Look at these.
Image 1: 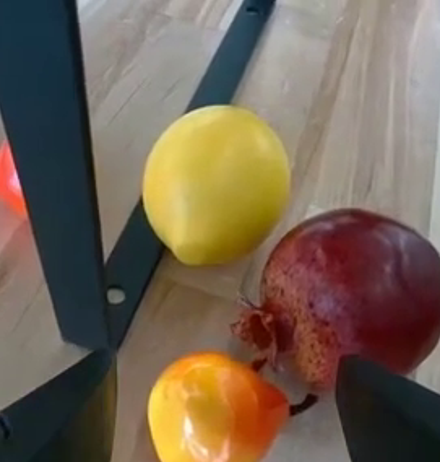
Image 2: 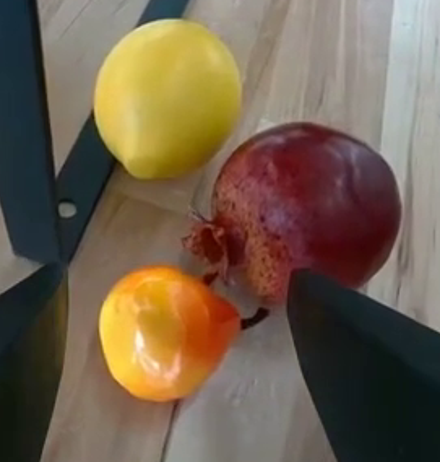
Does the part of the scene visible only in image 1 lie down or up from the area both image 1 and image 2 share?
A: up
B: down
A
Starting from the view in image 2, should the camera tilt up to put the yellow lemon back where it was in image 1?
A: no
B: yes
B
